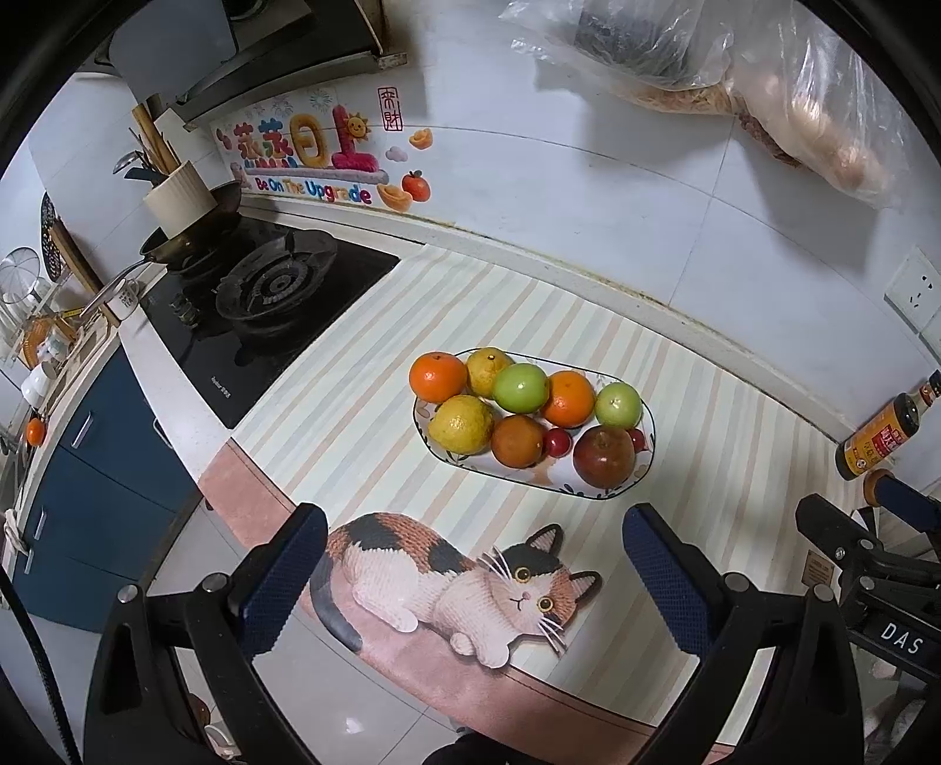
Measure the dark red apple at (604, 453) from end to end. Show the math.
Real size ≈ 6.3 cm
Edge pixels: (597, 488), (610, 426)
Size in the image = √((610 - 597)² + (488 - 426)²) = 63 px
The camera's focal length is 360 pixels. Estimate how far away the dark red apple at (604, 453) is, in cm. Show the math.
Distance = focal length × real size / size in the image = 360 × 6.3 / 63 = 36.0 cm
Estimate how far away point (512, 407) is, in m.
0.364
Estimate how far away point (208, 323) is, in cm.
56.2
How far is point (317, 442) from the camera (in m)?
0.424
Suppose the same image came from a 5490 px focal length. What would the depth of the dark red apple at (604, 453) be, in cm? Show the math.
Distance = focal length × real size / size in the image = 5490 × 6.3 / 63 = 549.0 cm
